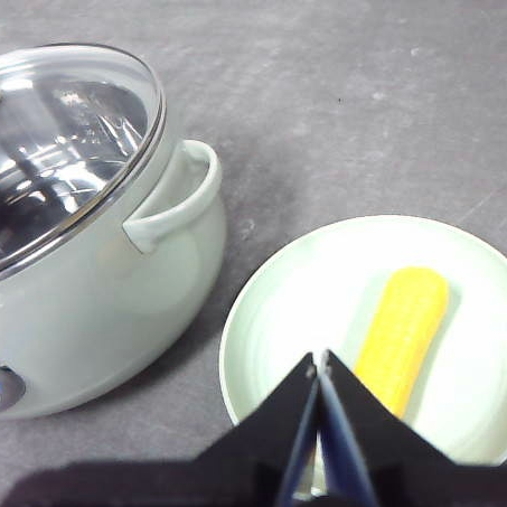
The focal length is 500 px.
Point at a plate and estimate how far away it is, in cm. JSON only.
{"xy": [289, 302], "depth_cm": 35.8}
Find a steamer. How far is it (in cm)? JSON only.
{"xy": [76, 246], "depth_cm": 25.2}
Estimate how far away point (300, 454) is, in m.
0.093
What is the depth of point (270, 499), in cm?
6.8
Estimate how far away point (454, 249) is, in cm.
35.1
